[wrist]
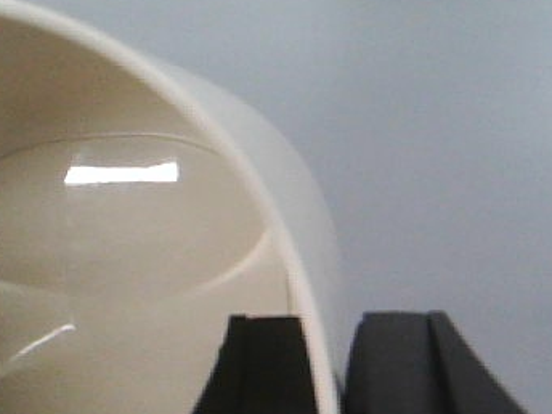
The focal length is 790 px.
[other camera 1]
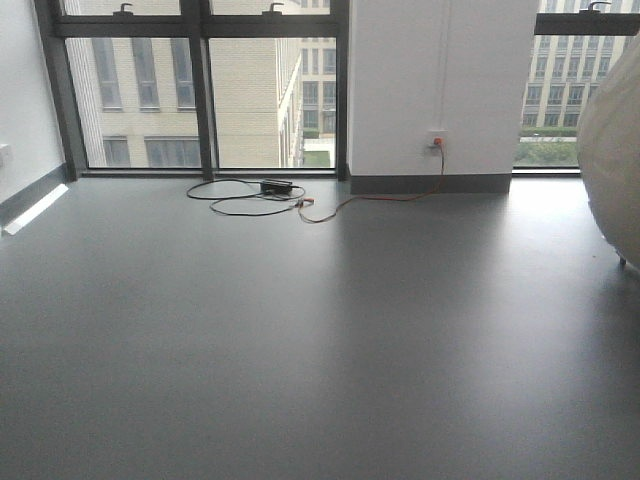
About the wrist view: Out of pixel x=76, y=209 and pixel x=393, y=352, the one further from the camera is pixel x=76, y=209.
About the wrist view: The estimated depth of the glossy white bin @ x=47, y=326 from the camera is 18cm.
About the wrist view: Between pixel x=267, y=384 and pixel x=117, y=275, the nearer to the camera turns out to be pixel x=267, y=384.
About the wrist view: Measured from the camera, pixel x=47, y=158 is 17cm away.
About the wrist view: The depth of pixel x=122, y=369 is 18cm.
